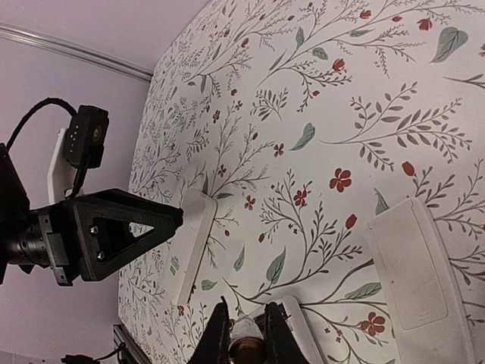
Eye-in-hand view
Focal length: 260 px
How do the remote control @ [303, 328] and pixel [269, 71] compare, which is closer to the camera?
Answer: The remote control @ [303, 328] is nearer.
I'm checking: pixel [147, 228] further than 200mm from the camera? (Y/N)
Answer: Y
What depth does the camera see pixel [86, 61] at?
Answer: I'd say 60.7cm.
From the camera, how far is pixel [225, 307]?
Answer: The depth is 8.4cm.
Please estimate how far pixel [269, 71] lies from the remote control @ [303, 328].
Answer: I'd say 23.4cm.
